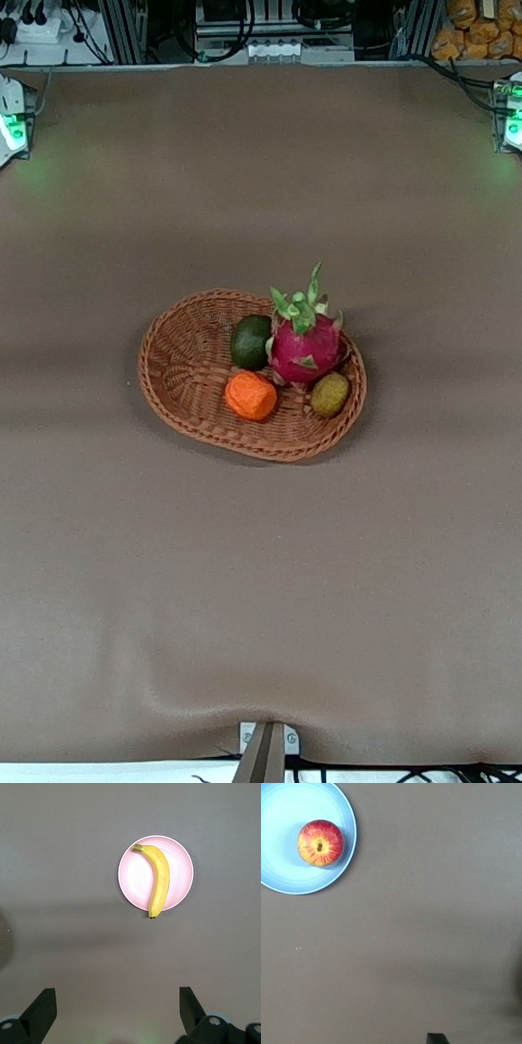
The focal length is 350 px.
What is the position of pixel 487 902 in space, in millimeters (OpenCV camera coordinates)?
(163, -19, 627)

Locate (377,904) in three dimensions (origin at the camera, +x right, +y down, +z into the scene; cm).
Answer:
(-2.6, -1.5, 60.8)

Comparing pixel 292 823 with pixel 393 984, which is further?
pixel 393 984

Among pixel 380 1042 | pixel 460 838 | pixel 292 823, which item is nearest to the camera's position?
pixel 292 823

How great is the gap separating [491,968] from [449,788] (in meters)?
0.318

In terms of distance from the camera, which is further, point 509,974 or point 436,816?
point 509,974

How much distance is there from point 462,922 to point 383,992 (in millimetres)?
186

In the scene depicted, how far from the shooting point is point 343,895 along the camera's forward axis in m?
0.600

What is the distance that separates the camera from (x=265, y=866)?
569 mm

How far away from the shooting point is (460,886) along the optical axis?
61.8 cm

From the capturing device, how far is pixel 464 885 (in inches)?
24.33

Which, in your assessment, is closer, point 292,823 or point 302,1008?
point 292,823

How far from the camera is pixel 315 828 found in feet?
1.683

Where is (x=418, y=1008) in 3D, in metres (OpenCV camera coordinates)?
(0.047, 0.173, 0.643)

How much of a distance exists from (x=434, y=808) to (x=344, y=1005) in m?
0.378

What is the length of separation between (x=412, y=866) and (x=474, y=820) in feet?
0.414

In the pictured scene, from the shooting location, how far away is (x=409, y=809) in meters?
0.591

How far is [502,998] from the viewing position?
0.655 m

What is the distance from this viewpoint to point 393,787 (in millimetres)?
583

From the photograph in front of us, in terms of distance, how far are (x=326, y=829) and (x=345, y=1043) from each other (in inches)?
15.32

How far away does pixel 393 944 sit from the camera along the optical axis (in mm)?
621

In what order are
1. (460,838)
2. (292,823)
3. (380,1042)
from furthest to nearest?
(380,1042)
(460,838)
(292,823)

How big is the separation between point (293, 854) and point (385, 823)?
162mm
